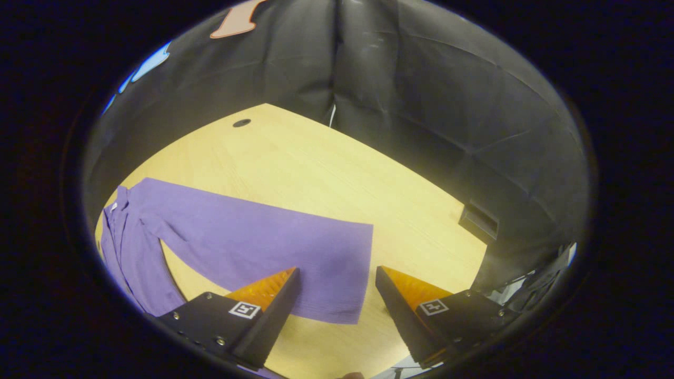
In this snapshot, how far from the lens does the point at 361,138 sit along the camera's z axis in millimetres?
531

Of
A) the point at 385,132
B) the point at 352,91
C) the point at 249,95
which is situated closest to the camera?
the point at 249,95

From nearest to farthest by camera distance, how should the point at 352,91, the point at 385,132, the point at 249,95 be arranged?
1. the point at 249,95
2. the point at 352,91
3. the point at 385,132

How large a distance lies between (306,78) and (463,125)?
473mm

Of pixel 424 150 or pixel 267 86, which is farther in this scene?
pixel 424 150

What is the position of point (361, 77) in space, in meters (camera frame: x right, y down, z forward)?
(0.076, -0.428, 0.418)

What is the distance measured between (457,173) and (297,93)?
54.6 cm

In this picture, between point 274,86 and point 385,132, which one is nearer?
point 274,86

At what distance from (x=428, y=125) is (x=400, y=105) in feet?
0.43

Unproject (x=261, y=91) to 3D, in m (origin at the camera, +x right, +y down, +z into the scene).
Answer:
(-0.202, -0.307, 0.336)

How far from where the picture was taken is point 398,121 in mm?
512

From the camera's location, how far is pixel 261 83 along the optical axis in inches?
12.28

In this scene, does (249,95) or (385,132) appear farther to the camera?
(385,132)

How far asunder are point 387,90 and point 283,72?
1.206 feet

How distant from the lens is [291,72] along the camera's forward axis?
0.32m

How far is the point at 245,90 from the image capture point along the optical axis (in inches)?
12.21

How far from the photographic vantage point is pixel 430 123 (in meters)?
0.43

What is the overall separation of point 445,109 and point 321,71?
0.39 m

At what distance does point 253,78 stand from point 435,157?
1.919ft

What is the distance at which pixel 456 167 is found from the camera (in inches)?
16.37

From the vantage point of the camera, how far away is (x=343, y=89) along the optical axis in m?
0.42

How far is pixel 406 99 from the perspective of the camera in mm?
457

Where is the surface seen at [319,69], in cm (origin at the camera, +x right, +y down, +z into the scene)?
(-5.1, -39.4, 34.8)
